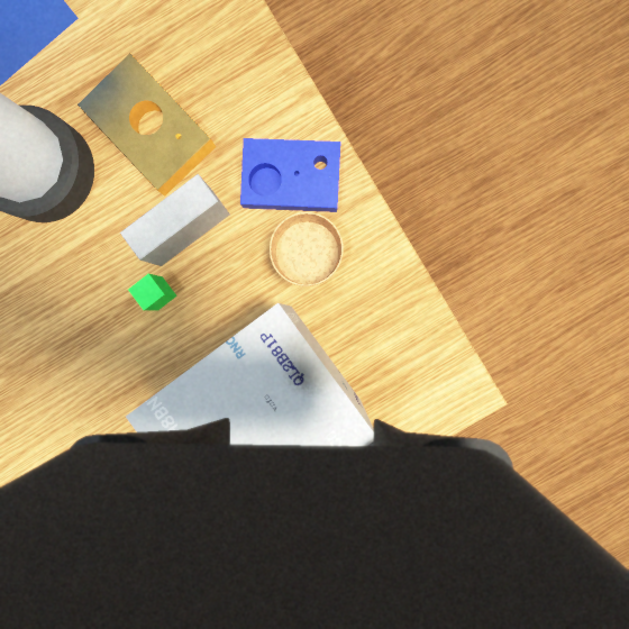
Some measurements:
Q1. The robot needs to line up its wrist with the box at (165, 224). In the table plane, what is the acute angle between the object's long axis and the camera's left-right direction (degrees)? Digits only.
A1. 36

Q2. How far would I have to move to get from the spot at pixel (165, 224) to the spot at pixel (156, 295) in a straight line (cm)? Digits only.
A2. 6

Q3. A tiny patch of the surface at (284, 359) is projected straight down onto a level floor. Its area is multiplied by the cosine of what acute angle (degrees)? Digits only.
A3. 0

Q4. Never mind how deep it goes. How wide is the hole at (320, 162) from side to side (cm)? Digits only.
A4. 1

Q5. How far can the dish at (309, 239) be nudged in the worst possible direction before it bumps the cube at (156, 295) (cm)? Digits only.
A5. 9

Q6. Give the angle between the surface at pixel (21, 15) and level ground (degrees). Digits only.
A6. 90

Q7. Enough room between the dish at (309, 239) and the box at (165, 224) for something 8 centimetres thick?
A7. No

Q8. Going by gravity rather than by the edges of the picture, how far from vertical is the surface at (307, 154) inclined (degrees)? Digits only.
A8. 90

